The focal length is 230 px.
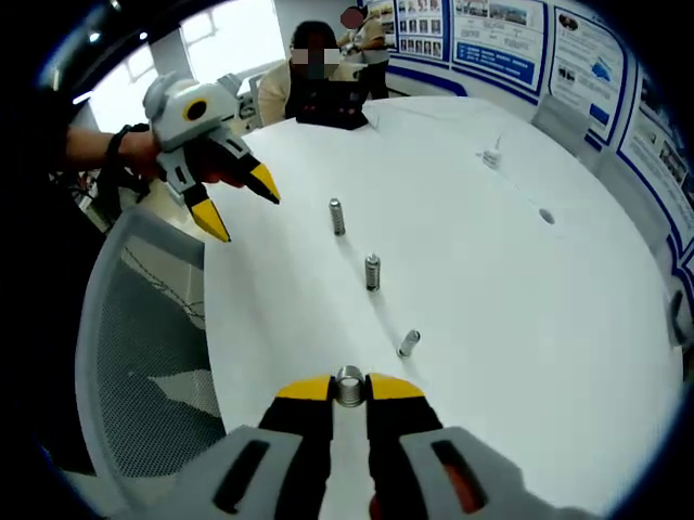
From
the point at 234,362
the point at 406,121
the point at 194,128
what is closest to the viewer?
the point at 194,128

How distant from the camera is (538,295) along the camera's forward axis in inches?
9.18

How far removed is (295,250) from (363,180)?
180 mm

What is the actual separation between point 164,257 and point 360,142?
183.5 centimetres

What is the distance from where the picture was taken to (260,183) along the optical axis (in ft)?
0.703

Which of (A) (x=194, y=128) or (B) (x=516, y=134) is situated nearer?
(A) (x=194, y=128)

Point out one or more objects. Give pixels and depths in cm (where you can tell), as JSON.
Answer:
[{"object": "spring", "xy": [349, 384]}, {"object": "table", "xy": [455, 238], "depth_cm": 29.5}]

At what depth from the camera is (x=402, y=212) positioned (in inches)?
12.96

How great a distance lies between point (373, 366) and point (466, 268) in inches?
6.69

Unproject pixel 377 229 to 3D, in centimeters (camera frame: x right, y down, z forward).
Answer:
(3.8, -5.5, 31.5)

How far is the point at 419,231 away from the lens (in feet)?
1.007

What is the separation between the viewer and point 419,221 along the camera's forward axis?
31.7 cm

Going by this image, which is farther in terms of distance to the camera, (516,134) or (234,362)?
(516,134)

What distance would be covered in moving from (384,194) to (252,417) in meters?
0.364

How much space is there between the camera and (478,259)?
0.898 feet

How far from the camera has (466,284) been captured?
10.08 inches

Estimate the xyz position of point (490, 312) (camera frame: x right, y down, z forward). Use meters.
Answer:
(0.167, 0.053, 0.233)

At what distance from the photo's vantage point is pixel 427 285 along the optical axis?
261 millimetres
